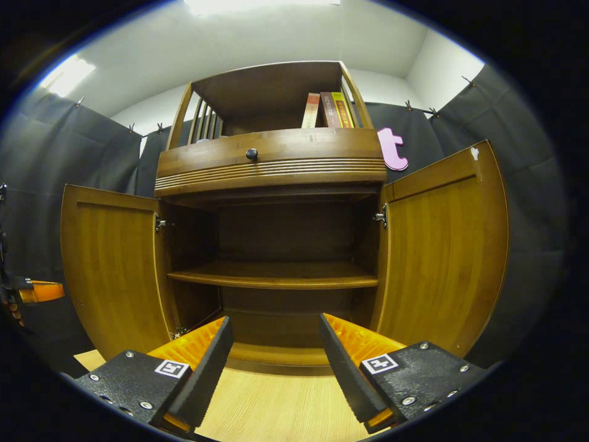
The distance between the lens and the spot at pixel column 285, row 357 is 46.7cm.
The distance between the lens and the spot at pixel column 414, row 275 is 25.8cm.
The distance between the lens and the spot at pixel column 172, row 107 is 105.0cm.
The distance between the lens and the spot at pixel column 121, row 185 is 77.8cm.
The distance between the lens and the spot at pixel column 421, row 174 is 23.3cm.
The distance between the lens and the spot at pixel column 402, row 165 is 87.1cm.
